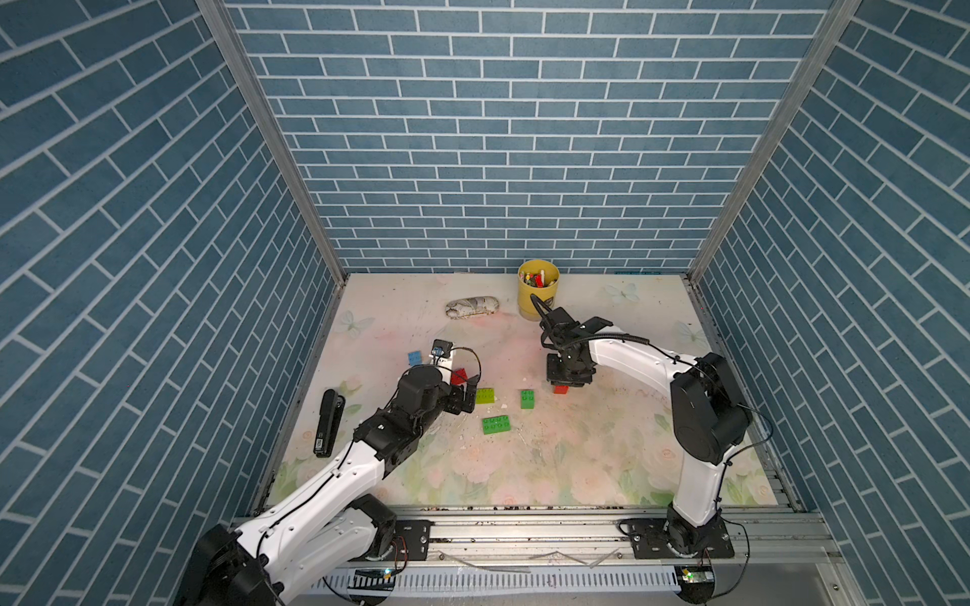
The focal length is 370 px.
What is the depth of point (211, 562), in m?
0.399
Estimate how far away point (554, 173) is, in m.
0.988
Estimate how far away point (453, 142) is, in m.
0.925
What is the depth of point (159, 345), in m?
0.608
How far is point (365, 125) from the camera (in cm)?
89.8
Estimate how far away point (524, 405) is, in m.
0.930
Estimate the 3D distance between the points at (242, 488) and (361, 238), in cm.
71.0
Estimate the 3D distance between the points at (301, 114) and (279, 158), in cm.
12.7
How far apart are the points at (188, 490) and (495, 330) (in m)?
0.743
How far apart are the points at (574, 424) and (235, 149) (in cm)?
97.8
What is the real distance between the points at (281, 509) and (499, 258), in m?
0.912
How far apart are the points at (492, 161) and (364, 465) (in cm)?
75.9
